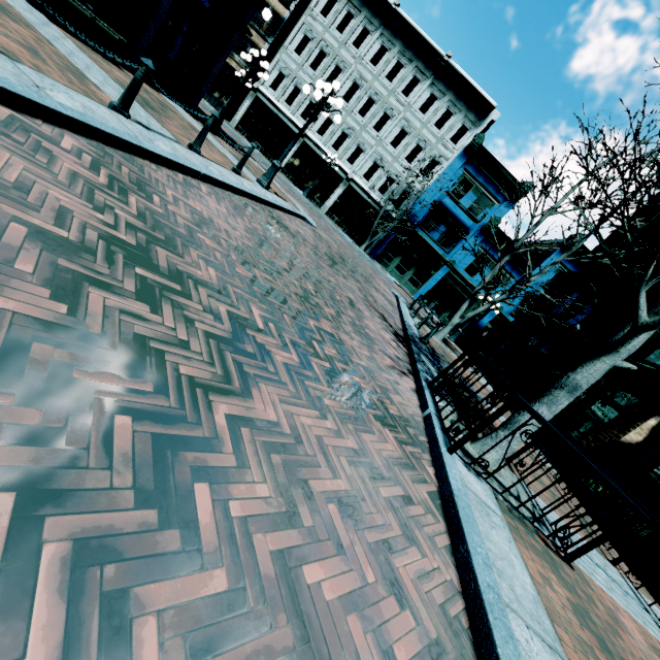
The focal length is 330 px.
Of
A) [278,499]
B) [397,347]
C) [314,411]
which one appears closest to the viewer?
[278,499]

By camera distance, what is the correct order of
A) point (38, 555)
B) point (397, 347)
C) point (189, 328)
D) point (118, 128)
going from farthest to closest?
1. point (397, 347)
2. point (118, 128)
3. point (189, 328)
4. point (38, 555)

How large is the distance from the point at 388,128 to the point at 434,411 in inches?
1034

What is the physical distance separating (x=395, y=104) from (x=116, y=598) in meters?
30.0

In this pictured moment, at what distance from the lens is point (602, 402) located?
415 inches

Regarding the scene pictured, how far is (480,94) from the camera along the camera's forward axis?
76.0 feet

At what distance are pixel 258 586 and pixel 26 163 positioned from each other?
3.21 meters

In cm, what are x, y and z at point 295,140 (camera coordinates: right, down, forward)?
(-106, -579, 1009)

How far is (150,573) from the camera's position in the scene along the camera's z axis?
3.73 feet

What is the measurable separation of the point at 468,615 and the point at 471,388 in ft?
28.1

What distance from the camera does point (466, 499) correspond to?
3.19 m

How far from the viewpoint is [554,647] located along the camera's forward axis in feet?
7.69

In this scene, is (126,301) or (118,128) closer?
(126,301)

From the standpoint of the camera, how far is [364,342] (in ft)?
18.2

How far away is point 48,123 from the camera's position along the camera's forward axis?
3248 mm

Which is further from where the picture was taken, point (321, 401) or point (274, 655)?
point (321, 401)

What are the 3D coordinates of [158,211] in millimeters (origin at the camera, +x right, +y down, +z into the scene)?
(-1833, -1261, 3523)

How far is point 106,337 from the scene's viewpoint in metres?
1.77

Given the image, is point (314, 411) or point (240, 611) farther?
point (314, 411)

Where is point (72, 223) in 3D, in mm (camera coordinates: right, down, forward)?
(-1798, -746, 2307)

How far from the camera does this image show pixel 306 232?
11078mm

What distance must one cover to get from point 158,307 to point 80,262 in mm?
508

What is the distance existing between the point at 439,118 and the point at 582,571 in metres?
28.1
